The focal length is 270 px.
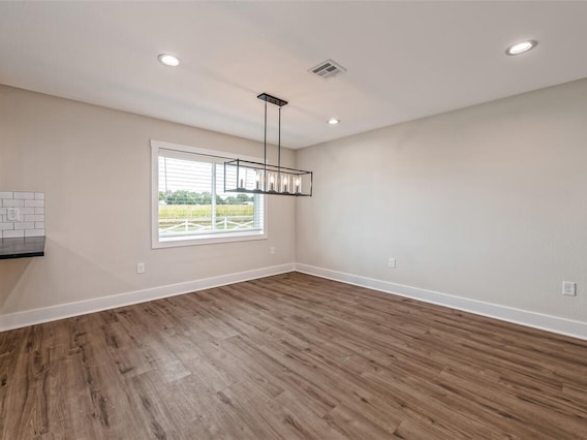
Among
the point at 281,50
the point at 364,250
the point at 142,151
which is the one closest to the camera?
the point at 281,50

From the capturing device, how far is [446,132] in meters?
3.55

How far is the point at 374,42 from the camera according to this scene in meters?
2.06

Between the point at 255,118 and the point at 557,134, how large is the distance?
3.46 m

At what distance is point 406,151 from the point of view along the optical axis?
3936 millimetres

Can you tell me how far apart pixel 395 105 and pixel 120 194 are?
369 cm

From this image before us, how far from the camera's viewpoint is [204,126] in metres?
4.09

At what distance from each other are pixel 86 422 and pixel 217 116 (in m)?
3.35

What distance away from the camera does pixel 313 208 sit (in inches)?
207

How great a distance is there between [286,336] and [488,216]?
9.07 feet

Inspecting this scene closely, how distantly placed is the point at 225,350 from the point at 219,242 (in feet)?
7.52

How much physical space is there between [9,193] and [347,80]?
3680 millimetres

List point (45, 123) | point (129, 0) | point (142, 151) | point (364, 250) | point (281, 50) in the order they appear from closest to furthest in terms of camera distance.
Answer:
point (129, 0), point (281, 50), point (45, 123), point (142, 151), point (364, 250)

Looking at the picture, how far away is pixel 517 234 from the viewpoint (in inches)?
119

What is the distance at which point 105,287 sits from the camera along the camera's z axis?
3341 mm

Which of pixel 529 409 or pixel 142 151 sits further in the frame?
pixel 142 151

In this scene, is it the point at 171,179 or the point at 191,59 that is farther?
the point at 171,179

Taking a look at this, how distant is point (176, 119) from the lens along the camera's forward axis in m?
3.76

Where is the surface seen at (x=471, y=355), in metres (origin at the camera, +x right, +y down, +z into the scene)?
(1.56, 1.19, 2.34)

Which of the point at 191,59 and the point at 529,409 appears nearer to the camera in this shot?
the point at 529,409

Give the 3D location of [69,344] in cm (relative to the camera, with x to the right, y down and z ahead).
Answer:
(-208, 116, 245)

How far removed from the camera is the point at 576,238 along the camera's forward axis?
2718mm

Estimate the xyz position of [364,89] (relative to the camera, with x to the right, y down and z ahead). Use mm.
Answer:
(754, -1398, 2856)
